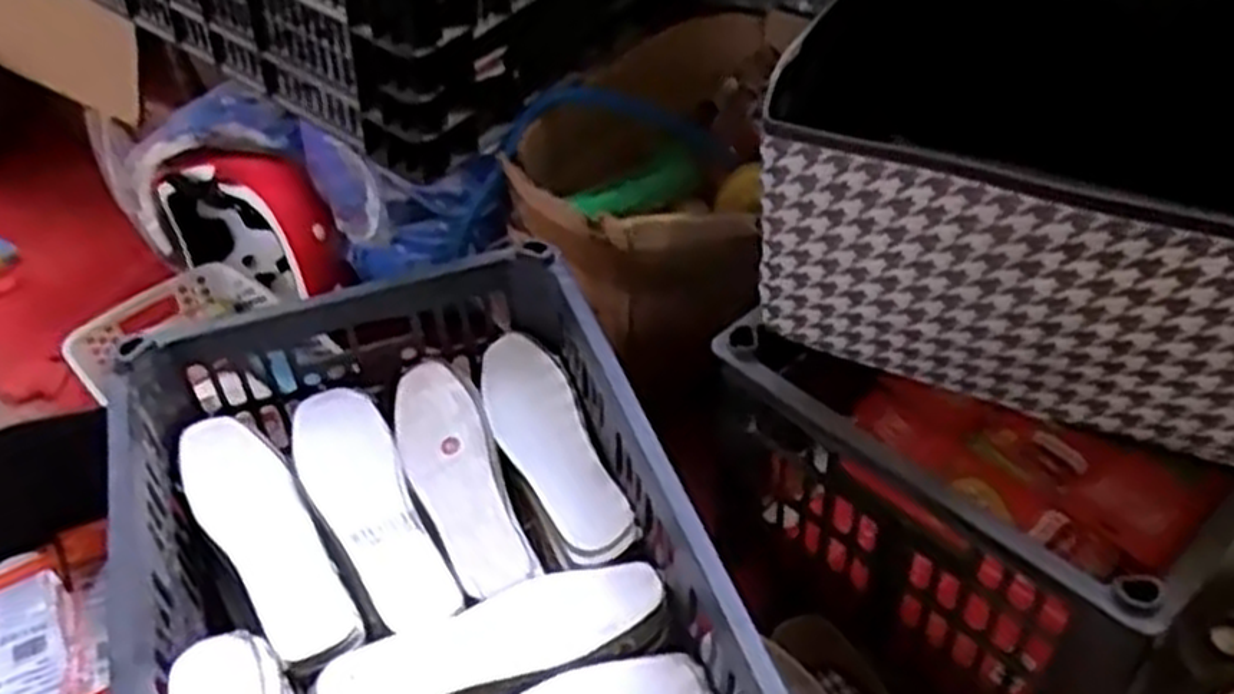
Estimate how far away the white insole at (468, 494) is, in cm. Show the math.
Edge pixels: (415, 365), (500, 591)
True span ≈ 17.9 cm
Span in pixels = √((500 − 415)² + (591 − 365)²) = 241 px
Focal length ≈ 1080 px
Distance = focal length × true span ÷ span in pixels = 1080 × 17.9 ÷ 241 = 80.2 cm
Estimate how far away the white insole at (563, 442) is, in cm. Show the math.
Edge pixels: (497, 339), (602, 550)
True span ≈ 17.9 cm
Span in pixels = √((602 − 497)² + (550 − 339)²) = 236 px
Distance = focal length × true span ÷ span in pixels = 1080 × 17.9 ÷ 236 = 81.9 cm
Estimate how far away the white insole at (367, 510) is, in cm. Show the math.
Edge pixels: (317, 393), (420, 625)
True span ≈ 18.4 cm
Span in pixels = √((420 − 317)² + (625 − 393)²) = 254 px
Distance = focal length × true span ÷ span in pixels = 1080 × 18.4 ÷ 254 = 78.2 cm
